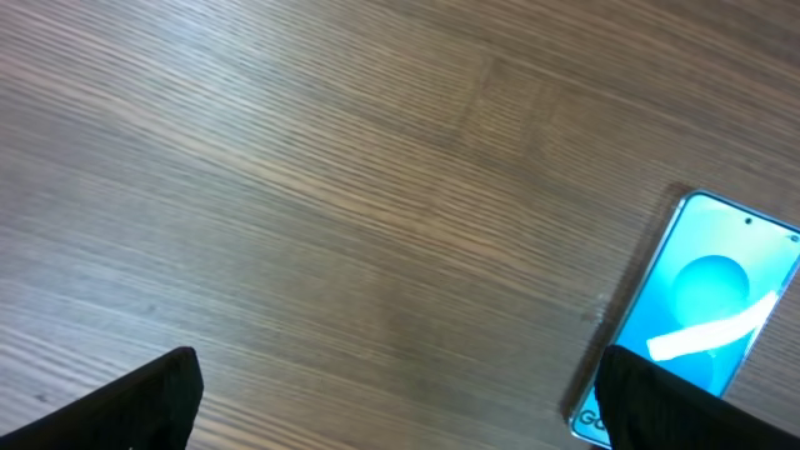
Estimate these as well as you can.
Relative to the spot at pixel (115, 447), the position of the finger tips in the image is higher.
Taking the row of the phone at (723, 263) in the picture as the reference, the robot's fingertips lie below it.
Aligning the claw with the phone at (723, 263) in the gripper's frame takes 17.0 cm right and 3.7 cm down.
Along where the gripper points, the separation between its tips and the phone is 11.0 cm.
